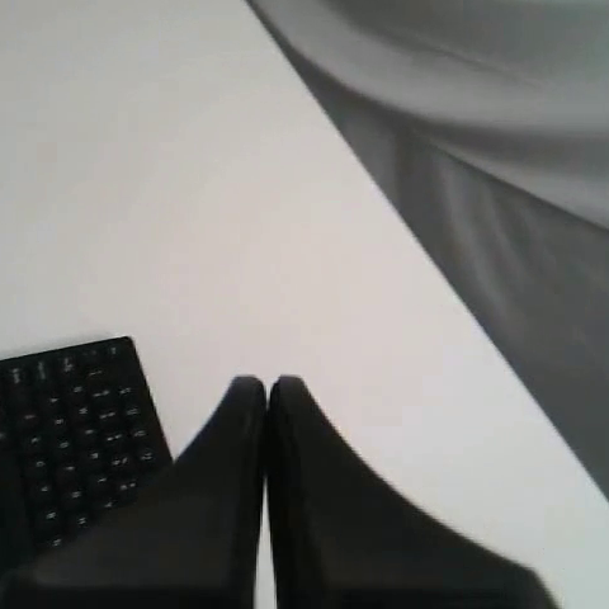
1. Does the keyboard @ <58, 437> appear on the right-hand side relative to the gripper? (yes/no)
No.
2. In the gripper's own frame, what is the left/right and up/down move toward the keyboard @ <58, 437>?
Shift 14.6 cm left and 19.8 cm down.
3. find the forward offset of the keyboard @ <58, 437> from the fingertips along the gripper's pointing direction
About 29.5 cm along the axis.
